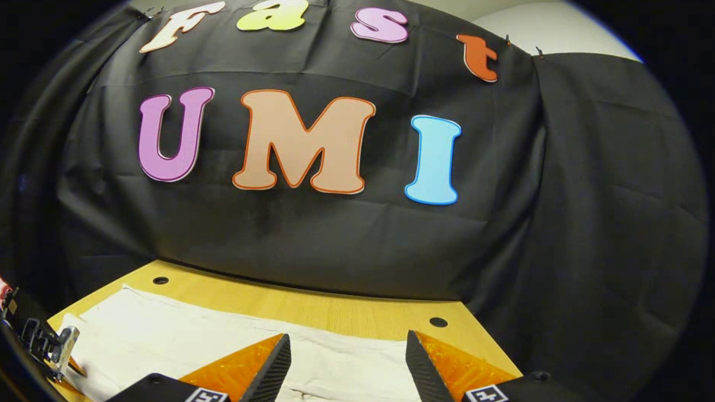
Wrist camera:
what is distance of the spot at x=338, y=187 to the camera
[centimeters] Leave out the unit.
65.7

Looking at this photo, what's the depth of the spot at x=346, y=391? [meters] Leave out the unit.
0.297

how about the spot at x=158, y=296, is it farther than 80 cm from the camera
No

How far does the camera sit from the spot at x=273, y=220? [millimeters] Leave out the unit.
643

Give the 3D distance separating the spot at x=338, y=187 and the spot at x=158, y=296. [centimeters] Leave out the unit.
63.4

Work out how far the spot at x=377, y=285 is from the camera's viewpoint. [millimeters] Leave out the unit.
685

